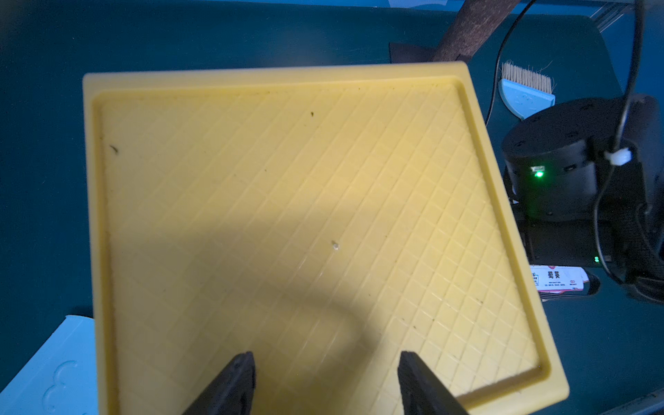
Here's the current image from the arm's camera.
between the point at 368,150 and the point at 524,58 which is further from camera the point at 524,58
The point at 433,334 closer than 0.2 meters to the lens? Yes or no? yes
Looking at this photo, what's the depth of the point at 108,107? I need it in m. 0.109 meters
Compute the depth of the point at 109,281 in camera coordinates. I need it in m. 0.095 meters
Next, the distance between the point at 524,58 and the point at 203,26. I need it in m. 0.592 meters
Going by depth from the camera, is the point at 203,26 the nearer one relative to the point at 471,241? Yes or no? no
